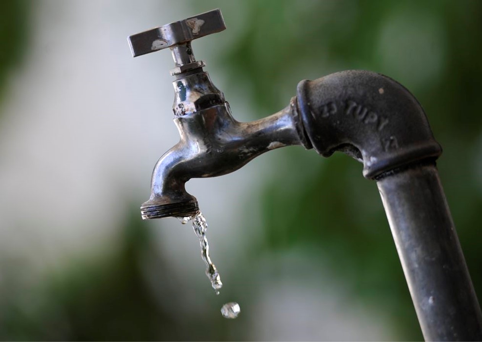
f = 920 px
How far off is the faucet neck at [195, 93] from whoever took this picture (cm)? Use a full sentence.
The depth of the faucet neck at [195, 93] is 42.2 cm.
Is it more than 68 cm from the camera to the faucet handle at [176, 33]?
No
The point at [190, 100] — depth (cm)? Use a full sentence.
Looking through the camera, the point at [190, 100] is about 42.1 cm away.
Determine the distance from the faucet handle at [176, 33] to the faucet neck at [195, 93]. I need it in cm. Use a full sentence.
In the real scene, the faucet handle at [176, 33] and the faucet neck at [195, 93] are separated by 2.8 cm, point to point.
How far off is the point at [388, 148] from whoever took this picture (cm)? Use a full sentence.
The point at [388, 148] has a depth from the camera of 39.8 cm.
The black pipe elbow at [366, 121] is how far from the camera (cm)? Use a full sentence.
From where the picture was taken, the black pipe elbow at [366, 121] is about 40.1 cm away.
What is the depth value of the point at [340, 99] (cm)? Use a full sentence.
The distance between the camera and the point at [340, 99] comes out to 40.0 cm.
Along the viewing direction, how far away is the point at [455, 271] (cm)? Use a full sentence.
The point at [455, 271] sits 39.5 cm from the camera.
